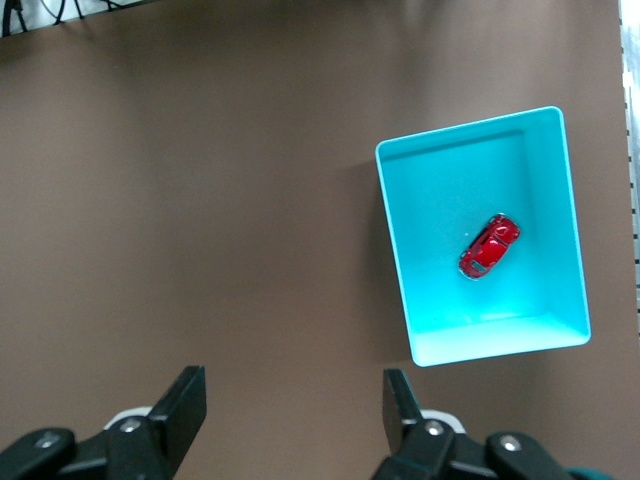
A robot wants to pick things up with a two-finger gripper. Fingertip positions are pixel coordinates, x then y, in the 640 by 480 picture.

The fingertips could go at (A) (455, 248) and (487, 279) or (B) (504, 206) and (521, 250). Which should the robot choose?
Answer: A

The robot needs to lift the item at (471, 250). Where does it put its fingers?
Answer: [[465, 228], [503, 266]]

